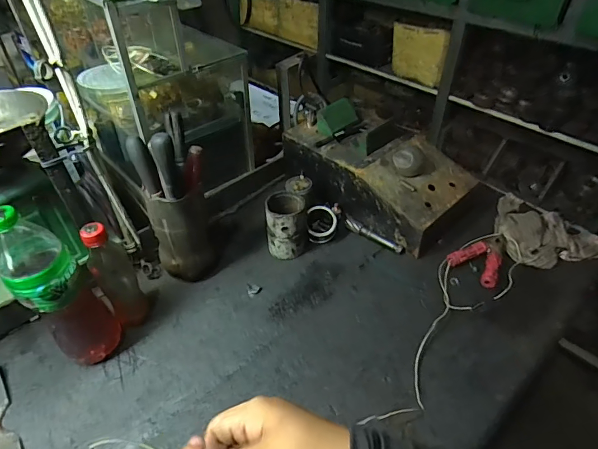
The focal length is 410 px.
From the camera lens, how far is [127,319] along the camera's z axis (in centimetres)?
61.8

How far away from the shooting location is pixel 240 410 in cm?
28.9

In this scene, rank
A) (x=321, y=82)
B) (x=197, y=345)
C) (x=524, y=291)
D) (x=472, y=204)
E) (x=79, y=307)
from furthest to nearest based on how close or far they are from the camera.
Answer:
(x=321, y=82) > (x=472, y=204) > (x=524, y=291) > (x=197, y=345) > (x=79, y=307)

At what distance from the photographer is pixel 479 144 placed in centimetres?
160.9

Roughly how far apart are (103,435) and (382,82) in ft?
5.825

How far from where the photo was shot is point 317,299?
67.7cm

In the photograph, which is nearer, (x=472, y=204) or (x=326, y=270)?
(x=326, y=270)

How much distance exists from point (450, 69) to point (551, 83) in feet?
1.056

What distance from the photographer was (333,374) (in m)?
0.587

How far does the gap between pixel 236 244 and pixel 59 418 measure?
390mm

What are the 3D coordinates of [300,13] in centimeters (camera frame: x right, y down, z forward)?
(0.3, -97.0, 187.7)

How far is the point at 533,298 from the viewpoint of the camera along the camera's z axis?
0.680 meters

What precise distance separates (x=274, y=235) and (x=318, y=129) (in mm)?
259

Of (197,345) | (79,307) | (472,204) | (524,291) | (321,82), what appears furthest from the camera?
(321,82)

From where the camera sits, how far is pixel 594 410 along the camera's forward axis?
1.246m

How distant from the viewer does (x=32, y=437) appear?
0.521m

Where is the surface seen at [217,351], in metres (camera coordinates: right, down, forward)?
(-0.123, 0.190, 0.609)

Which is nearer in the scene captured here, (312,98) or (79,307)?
(79,307)

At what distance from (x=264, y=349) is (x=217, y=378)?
8.0cm

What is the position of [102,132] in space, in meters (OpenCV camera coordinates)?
(-0.496, -0.232, 1.013)

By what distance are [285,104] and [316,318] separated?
0.479 metres

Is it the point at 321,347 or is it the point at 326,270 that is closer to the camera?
the point at 321,347

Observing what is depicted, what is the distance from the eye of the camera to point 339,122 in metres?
0.805
